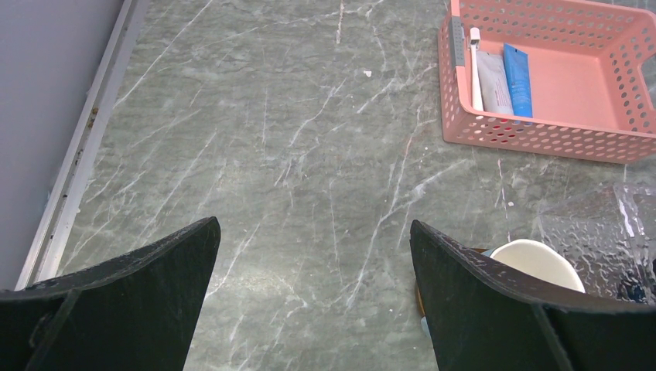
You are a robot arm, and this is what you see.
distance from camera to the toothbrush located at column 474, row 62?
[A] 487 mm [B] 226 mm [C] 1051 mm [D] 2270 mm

A

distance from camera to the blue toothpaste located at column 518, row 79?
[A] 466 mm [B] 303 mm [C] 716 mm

A

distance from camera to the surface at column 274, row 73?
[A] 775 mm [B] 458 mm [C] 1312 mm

B

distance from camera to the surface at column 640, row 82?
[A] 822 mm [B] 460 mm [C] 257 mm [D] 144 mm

B

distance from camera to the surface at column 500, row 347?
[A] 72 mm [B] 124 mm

A

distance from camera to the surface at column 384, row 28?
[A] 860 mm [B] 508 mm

B

